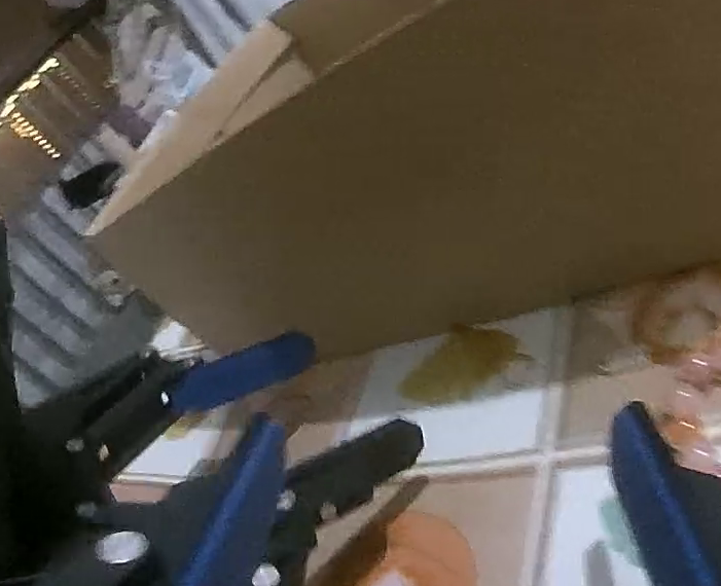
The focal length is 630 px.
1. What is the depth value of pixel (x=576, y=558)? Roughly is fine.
15 cm
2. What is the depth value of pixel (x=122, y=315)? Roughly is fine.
239 cm
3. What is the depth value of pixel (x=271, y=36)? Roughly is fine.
40 cm
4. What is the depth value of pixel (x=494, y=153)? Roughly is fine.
17 cm
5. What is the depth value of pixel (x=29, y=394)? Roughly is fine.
234 cm
